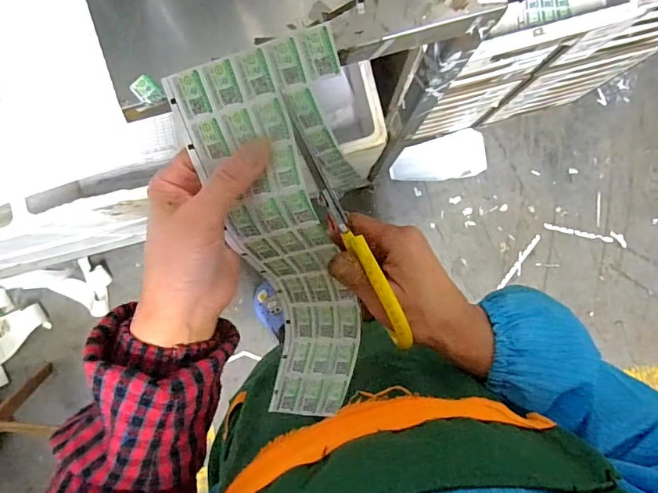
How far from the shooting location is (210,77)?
0.884 feet

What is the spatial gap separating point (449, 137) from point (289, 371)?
3.787 feet

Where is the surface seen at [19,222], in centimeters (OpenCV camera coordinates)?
(-51.3, -4.0, 75.8)

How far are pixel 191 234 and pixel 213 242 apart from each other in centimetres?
1.5

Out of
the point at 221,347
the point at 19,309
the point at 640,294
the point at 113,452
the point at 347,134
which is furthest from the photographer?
the point at 640,294

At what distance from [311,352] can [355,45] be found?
23.5cm

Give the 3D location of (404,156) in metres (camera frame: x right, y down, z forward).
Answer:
(0.218, -0.262, 1.333)

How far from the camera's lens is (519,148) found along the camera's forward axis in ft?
4.50

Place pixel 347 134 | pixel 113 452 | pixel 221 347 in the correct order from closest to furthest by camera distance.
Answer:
pixel 113 452, pixel 221 347, pixel 347 134

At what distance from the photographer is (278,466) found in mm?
279

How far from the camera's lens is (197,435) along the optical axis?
11.84 inches

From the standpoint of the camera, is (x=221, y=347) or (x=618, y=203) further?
(x=618, y=203)

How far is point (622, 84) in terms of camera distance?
1.40 m

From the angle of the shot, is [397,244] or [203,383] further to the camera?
[397,244]

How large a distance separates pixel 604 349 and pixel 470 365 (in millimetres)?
1295

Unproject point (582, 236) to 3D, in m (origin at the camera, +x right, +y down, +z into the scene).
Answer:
(0.761, -0.031, 1.380)

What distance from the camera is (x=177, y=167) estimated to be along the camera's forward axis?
0.29 m

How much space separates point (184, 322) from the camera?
0.29m

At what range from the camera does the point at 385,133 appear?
0.78m

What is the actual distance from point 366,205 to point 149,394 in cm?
109.1

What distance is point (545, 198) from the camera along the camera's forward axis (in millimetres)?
1376

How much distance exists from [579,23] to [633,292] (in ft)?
3.54

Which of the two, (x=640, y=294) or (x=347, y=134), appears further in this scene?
(x=640, y=294)
